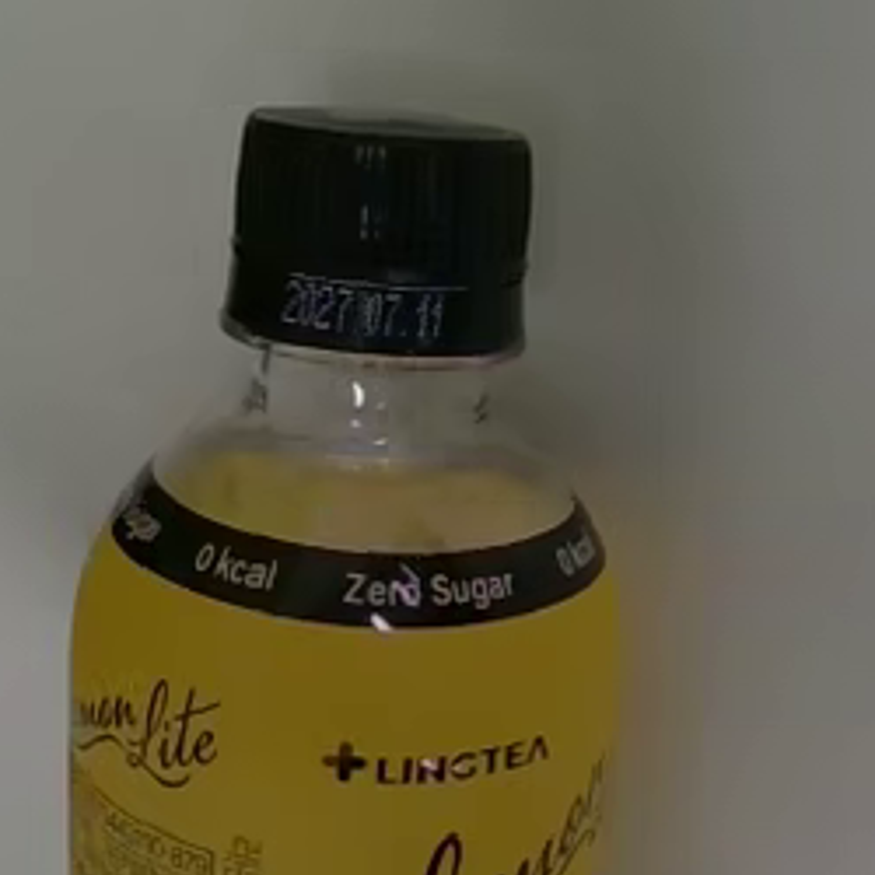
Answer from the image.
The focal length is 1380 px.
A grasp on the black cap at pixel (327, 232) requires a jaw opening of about 30 millimetres.
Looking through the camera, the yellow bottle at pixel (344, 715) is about 131 millimetres away.
